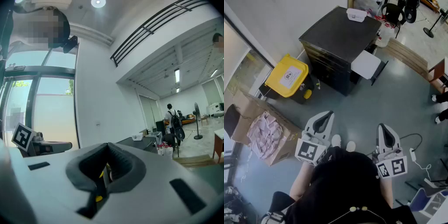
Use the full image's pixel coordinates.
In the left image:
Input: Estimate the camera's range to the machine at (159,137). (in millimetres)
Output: 1717 millimetres
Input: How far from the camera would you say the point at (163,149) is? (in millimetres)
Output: 1130 millimetres
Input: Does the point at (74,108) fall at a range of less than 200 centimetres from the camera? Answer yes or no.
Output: yes
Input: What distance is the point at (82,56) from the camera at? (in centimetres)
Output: 142 centimetres
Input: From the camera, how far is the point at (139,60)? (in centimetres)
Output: 124 centimetres
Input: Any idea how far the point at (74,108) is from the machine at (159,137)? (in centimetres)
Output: 245 centimetres
